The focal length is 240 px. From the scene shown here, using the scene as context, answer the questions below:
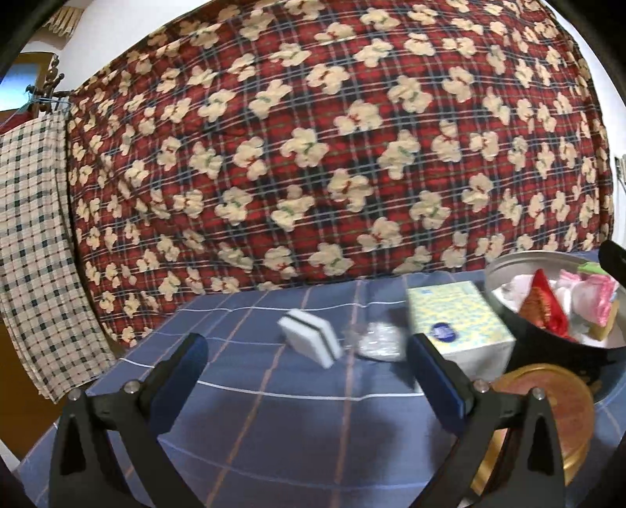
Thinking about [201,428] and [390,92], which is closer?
[201,428]

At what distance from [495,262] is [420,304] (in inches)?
6.33

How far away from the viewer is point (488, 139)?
29.8 centimetres

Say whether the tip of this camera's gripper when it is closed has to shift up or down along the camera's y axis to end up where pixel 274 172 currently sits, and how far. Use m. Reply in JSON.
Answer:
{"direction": "up", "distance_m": 0.195}

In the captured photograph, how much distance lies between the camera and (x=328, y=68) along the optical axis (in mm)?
308

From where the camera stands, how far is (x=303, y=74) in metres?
0.319

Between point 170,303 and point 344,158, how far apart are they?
55.1cm

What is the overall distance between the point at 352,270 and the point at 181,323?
0.337 metres

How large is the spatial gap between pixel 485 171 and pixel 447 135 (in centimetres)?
10.3

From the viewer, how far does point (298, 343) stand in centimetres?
25.4

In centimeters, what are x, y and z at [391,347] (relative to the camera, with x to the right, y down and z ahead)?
(8.9, 8.4, 23.0)

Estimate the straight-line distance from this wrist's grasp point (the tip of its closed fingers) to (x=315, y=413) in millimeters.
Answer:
114

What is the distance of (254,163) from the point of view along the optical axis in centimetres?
38.1

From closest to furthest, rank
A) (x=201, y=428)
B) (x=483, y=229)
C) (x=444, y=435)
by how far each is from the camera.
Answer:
(x=444, y=435) → (x=201, y=428) → (x=483, y=229)

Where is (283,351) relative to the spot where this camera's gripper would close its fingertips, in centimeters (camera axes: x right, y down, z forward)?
(-2.9, 7.2, 15.8)

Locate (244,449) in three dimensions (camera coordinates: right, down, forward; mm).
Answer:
(-53, 155, 156)

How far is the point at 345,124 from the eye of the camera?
335mm

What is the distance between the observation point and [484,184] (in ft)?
1.093

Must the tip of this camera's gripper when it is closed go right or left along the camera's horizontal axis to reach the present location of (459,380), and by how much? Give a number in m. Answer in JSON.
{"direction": "right", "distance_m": 0.056}

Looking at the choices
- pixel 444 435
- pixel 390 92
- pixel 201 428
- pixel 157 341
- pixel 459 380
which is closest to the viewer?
pixel 459 380

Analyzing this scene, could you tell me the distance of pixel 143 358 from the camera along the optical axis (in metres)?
0.292

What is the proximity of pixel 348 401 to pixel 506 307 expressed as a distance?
0.175m

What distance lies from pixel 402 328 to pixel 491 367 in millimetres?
117

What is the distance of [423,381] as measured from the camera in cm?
8.6

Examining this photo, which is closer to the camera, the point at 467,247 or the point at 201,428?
the point at 201,428

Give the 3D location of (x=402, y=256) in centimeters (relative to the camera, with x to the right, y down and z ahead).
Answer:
(17.6, -2.0, 41.2)

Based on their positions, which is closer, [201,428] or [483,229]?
[201,428]
